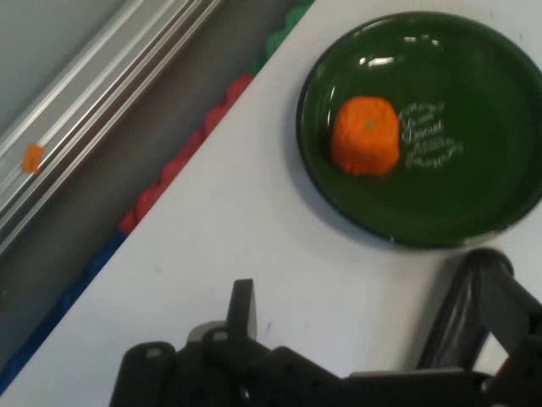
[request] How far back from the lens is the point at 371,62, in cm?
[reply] 48.9
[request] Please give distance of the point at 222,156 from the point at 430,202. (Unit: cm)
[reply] 18.9
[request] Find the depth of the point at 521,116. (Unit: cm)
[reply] 45.8
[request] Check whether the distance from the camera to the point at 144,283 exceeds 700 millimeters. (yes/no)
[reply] no
